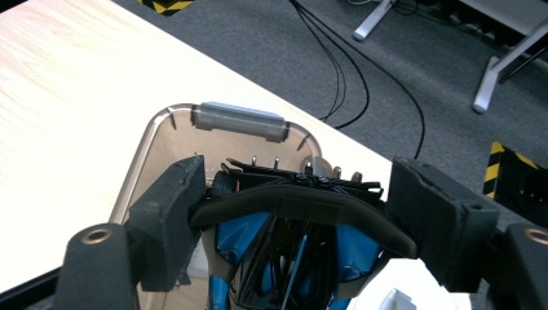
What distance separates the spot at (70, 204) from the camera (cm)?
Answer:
The spot at (70, 204) sits 32.7 centimetres from the camera.
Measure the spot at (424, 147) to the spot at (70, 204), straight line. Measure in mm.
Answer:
The real-world distance between the spot at (424, 147) and the spot at (70, 204) is approximately 1317 millimetres.
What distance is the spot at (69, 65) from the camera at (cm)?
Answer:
Along the camera's viewing axis, the spot at (69, 65) is 41.6 centimetres out.
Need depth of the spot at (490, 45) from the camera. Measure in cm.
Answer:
The range from the camera to the spot at (490, 45) is 174.9 centimetres.
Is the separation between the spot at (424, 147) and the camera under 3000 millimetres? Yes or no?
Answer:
Yes
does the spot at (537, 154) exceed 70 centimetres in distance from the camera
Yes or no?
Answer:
Yes
